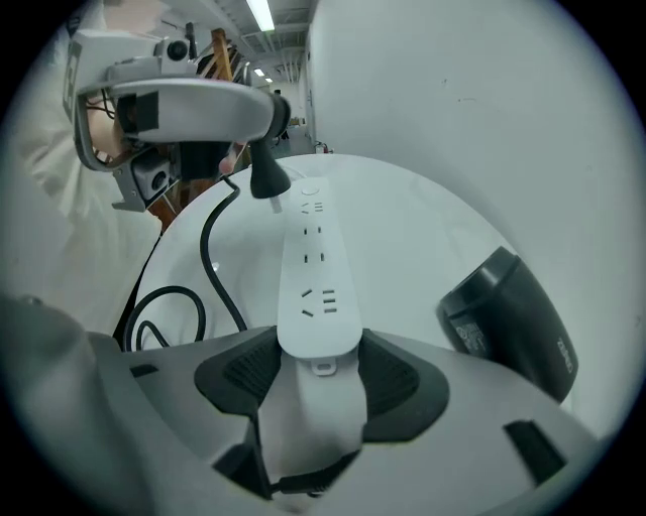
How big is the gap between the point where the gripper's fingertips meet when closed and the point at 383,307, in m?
0.06

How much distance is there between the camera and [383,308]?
0.393ft

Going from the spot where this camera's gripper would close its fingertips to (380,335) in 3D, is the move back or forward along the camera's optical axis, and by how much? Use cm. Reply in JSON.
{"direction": "back", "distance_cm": 3.0}

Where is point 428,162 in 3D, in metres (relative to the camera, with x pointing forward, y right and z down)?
(0.312, 0.271, -0.245)

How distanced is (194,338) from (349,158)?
0.41 metres

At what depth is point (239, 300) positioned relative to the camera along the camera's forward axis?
127 millimetres

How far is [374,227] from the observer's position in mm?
177

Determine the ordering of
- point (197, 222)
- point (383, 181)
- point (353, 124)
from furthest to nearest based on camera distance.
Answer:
point (353, 124) → point (383, 181) → point (197, 222)

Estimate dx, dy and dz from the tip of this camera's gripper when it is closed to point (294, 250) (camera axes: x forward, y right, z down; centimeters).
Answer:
(0.4, -1.5, -5.8)

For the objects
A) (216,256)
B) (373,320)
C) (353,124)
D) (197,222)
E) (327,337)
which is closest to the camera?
(327,337)

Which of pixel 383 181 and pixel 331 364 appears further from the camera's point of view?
pixel 383 181

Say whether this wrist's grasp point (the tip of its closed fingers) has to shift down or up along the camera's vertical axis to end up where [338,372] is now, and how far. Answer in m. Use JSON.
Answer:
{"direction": "down", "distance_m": 0.026}

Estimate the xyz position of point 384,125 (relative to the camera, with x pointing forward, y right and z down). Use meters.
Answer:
(0.446, 0.227, -0.498)

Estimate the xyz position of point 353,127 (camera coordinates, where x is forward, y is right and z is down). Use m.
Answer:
(0.676, 0.164, -0.710)

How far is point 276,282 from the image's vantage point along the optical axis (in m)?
0.14

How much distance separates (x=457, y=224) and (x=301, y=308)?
0.792 ft

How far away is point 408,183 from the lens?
242mm

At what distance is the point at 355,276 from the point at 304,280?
5.8cm

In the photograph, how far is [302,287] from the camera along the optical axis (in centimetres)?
9.7

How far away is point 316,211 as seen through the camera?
0.430 feet

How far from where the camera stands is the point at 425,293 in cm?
12.4

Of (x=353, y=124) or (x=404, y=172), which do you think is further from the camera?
(x=353, y=124)

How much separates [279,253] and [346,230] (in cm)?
8.1

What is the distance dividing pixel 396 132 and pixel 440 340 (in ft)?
1.92

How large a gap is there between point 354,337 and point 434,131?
0.47 metres

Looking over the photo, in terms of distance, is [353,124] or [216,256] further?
[353,124]

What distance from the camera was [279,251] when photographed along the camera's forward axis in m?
0.16
